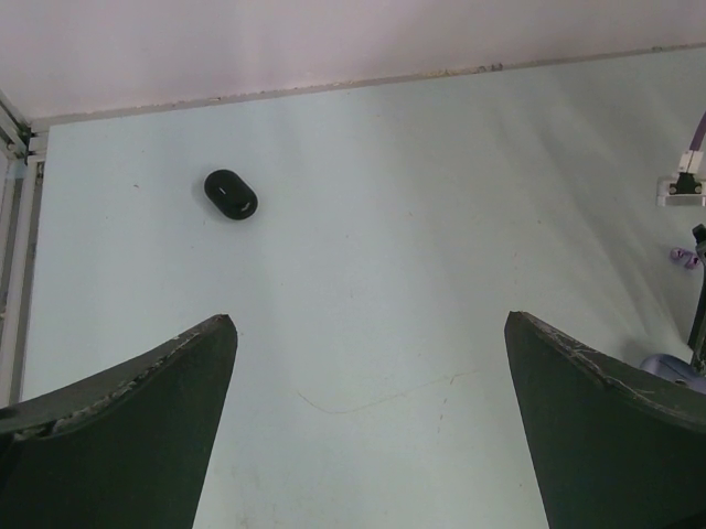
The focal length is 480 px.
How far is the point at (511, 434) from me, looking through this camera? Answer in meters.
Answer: 0.407 meters
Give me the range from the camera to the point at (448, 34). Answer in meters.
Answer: 0.605 meters
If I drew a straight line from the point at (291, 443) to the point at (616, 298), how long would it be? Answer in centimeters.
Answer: 35.1 centimeters
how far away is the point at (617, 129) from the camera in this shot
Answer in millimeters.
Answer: 596 millimeters
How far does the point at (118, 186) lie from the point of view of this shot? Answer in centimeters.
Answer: 52.6 centimeters
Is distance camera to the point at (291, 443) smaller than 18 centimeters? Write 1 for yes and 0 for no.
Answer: 0
